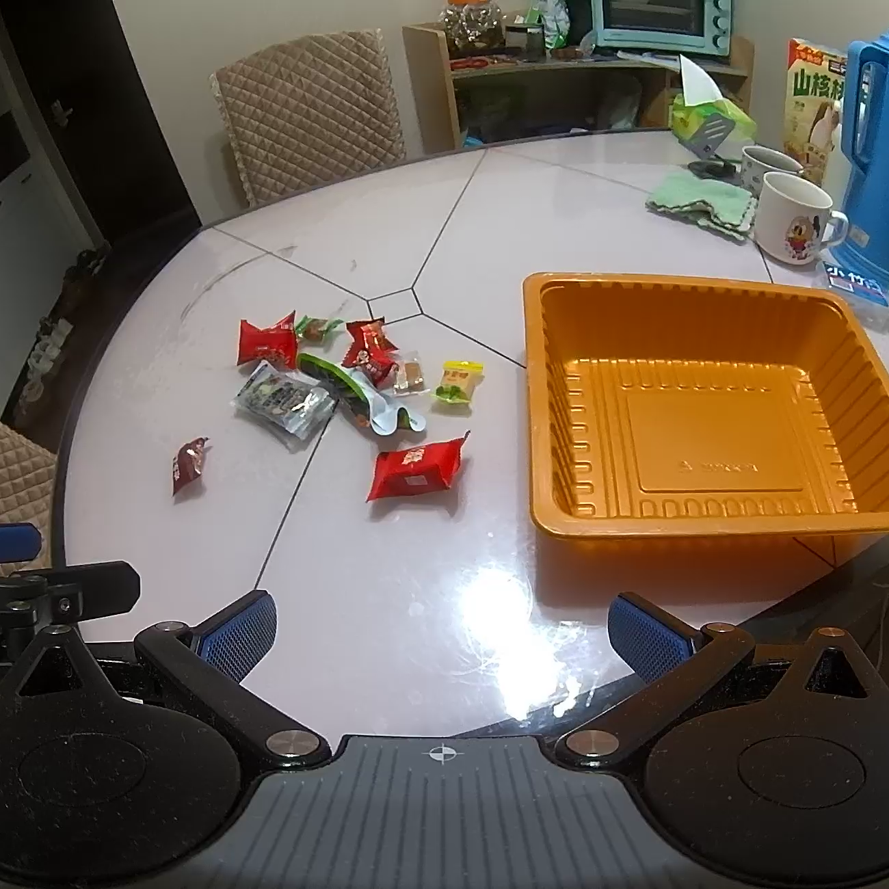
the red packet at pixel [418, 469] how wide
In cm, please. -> 3cm
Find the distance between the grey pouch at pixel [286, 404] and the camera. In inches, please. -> 15in
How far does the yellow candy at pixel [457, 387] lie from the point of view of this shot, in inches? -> 15in
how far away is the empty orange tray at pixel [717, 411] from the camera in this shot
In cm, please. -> 34cm
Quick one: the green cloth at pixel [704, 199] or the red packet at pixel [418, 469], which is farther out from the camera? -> The green cloth
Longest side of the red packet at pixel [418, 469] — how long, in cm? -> 6cm
